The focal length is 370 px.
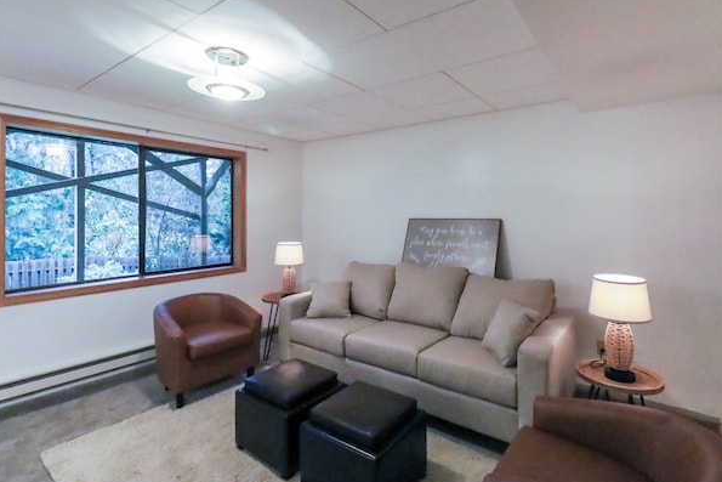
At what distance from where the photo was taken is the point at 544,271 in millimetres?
3088

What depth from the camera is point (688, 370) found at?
99.9 inches

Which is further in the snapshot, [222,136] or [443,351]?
[222,136]

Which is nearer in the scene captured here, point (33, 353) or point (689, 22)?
point (689, 22)

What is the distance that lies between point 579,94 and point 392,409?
2.30 metres

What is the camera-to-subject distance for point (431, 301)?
3104mm

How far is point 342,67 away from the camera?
2.31 metres

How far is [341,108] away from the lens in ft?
10.6

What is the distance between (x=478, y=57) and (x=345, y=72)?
0.84 metres

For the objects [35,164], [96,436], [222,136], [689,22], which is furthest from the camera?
[222,136]

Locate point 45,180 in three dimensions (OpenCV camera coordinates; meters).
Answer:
(-2.57, -0.50, 3.00)

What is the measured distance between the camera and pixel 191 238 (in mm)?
3952

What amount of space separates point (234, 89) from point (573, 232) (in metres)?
2.71

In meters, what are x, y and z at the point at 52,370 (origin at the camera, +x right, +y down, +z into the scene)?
(-2.40, 1.01, 2.89)

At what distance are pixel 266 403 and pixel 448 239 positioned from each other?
85.9 inches

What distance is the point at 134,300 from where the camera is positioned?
338 centimetres

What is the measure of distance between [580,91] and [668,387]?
2184 millimetres

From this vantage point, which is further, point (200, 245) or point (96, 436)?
point (200, 245)

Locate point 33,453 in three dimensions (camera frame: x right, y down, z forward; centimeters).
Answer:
(-198, 128, 225)

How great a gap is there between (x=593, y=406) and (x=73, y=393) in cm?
360

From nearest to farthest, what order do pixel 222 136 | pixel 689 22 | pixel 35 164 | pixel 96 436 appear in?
1. pixel 689 22
2. pixel 96 436
3. pixel 35 164
4. pixel 222 136

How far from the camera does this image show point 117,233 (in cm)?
341

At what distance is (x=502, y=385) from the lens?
2.20m
